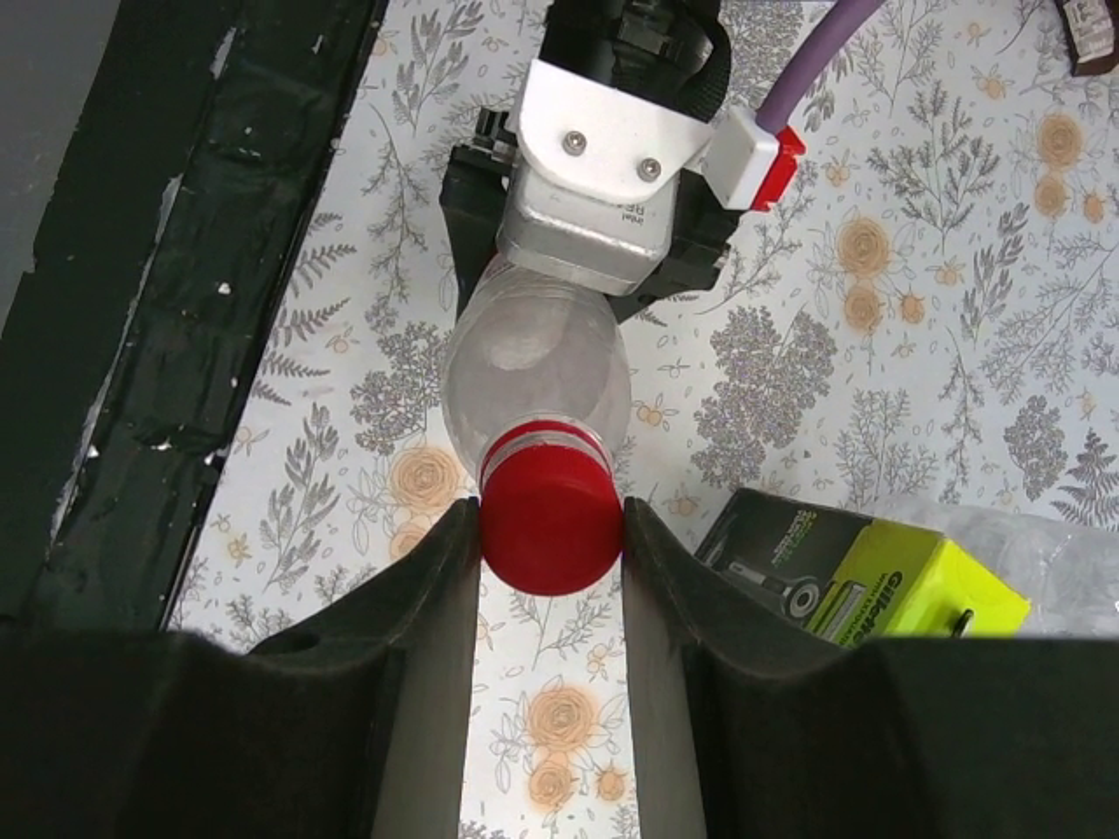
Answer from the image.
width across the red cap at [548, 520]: 3 cm
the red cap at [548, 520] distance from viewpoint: 14 cm
